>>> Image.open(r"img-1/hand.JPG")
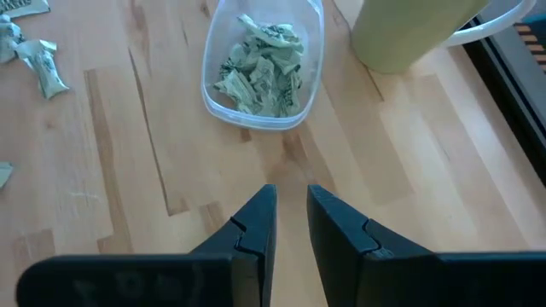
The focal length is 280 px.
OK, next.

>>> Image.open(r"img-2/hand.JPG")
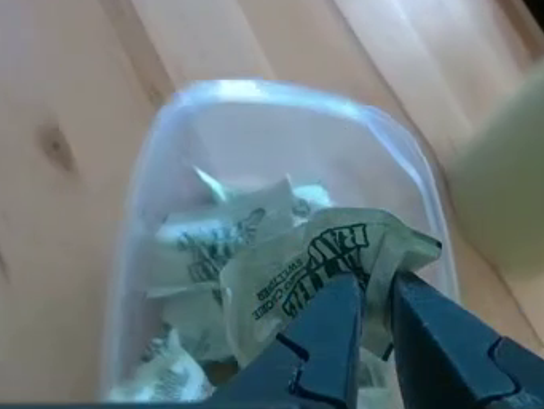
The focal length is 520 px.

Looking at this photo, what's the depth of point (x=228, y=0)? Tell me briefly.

Close to 23.3cm.

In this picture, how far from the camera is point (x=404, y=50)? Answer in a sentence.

Its depth is about 25.5cm.

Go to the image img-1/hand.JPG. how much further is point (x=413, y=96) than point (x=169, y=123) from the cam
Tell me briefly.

Around 4.0cm deeper.

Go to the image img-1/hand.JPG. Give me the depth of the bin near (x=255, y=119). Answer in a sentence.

The camera is 21.5cm from the bin near (x=255, y=119).

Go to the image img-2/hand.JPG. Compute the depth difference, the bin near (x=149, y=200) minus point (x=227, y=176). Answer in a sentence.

That's about -2.6cm.

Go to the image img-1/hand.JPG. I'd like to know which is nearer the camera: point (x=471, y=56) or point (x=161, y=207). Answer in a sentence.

Point (x=161, y=207) is closer to the camera.

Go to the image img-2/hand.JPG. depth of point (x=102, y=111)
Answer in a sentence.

I'd estimate 19.6cm.

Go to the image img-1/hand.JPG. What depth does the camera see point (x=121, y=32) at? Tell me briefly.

Close to 27.3cm.

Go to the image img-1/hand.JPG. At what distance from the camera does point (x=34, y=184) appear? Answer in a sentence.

The depth is 22.4cm.

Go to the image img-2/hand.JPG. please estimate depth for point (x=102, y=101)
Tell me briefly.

Roughly 19.8cm.

